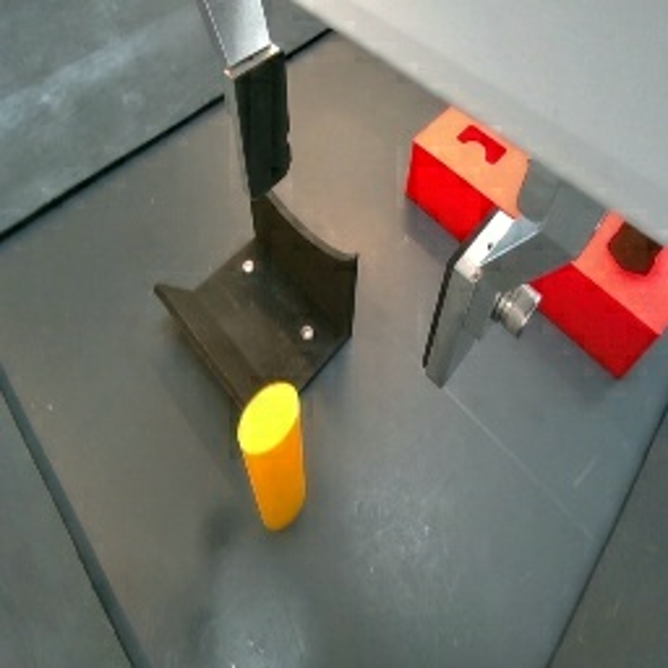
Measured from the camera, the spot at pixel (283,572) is 26.5 centimetres away.
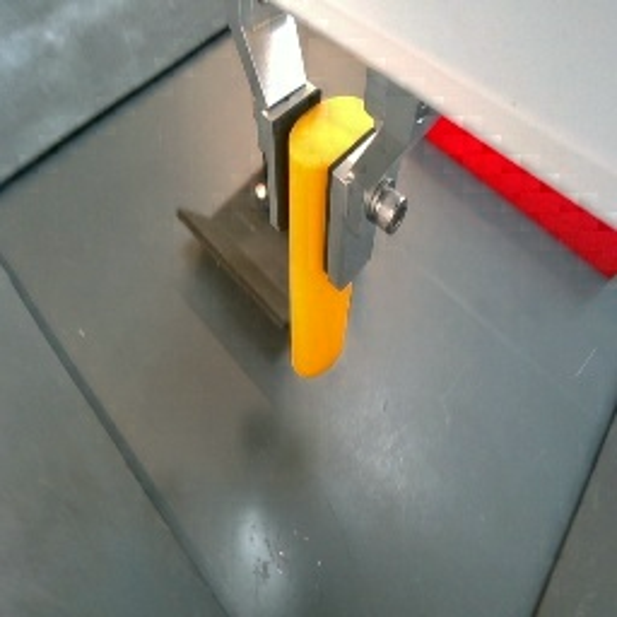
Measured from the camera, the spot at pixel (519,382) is 29.1 centimetres away.
